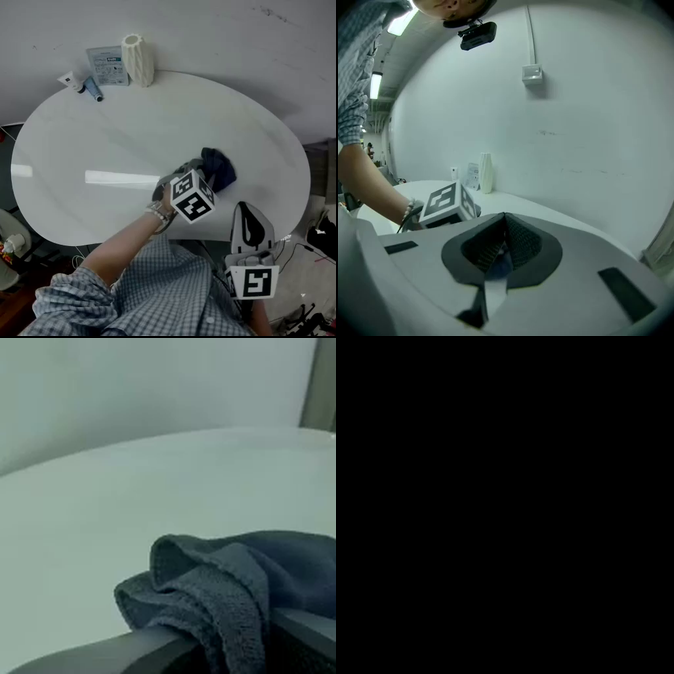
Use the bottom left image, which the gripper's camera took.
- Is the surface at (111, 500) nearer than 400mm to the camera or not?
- yep
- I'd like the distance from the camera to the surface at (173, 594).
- Roughly 105mm from the viewpoint.
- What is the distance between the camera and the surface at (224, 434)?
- I'd say 336mm.
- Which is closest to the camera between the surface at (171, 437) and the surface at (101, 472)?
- The surface at (101, 472), I think.
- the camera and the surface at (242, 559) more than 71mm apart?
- yep
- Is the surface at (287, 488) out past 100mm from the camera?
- yep
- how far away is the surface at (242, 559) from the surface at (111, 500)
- Roughly 145mm in a straight line.
